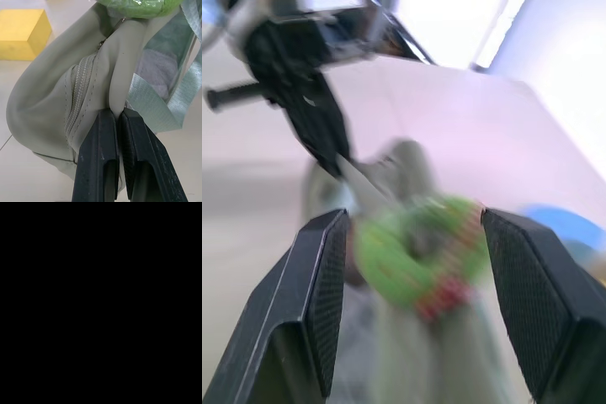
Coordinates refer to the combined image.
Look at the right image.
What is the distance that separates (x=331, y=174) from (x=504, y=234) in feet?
0.56

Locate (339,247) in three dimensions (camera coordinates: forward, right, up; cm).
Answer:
(8.5, -1.7, -1.2)

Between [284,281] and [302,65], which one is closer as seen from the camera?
[284,281]

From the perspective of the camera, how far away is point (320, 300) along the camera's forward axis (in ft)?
0.21

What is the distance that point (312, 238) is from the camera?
0.07 metres

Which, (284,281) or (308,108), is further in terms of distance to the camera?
(308,108)

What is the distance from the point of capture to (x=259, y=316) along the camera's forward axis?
5.8 cm

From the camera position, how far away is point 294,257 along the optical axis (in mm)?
68

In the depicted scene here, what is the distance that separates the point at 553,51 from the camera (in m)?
0.90

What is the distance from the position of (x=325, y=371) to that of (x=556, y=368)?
45 mm

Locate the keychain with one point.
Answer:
[405,254]

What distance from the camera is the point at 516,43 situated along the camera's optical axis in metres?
0.99

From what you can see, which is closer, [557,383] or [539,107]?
[557,383]

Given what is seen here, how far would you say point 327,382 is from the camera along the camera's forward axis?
0.07m

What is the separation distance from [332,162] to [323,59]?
0.07 meters

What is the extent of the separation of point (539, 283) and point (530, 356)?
0.057 ft

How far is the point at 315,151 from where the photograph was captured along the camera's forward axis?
23.0 cm

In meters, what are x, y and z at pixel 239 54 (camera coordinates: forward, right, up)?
(0.213, -0.110, 0.098)
